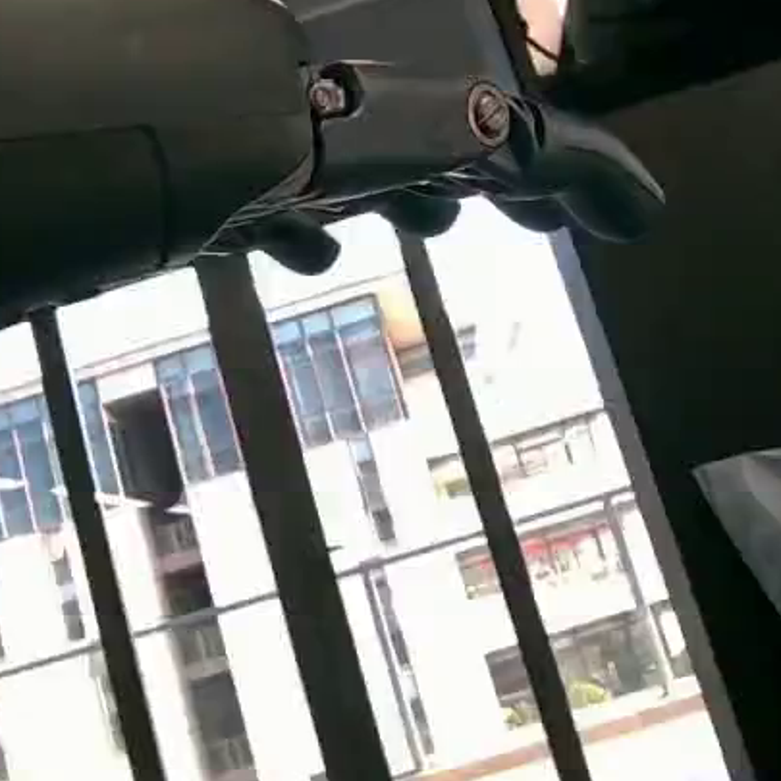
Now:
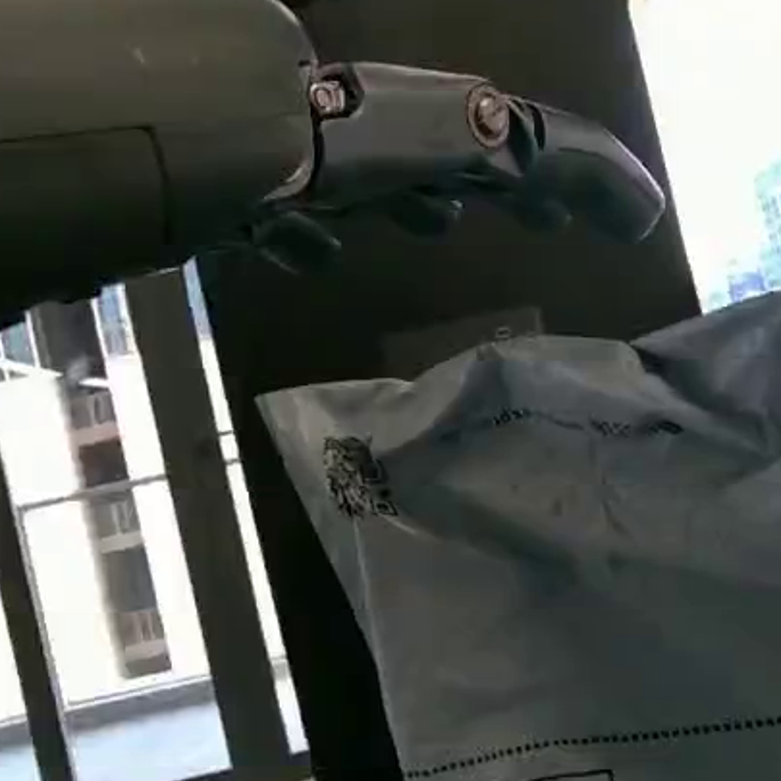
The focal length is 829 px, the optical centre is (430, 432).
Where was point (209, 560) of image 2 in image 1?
[324, 677]
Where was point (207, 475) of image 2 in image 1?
[320, 593]
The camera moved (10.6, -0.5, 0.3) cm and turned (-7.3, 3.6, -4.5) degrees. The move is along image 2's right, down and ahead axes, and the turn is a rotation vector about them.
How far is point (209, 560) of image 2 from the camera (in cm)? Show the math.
In image 1: (324, 677)
Lens distortion: small
Without the rotation = (324, 677) rotated by (7.3, -3.6, 4.5) degrees = (260, 557)
Shift in x = 260 - 209 = 51 px
Pixels from centre = 260 - 430 = -170 px
Depth = (focal length * move right - pixels from centre * move ahead) / shift = (829 * 10.6 - (-170) * 0.3) / 51 = (8787.4 - (-51)) / 51 = 8838.4 / 51 = 173.3 cm
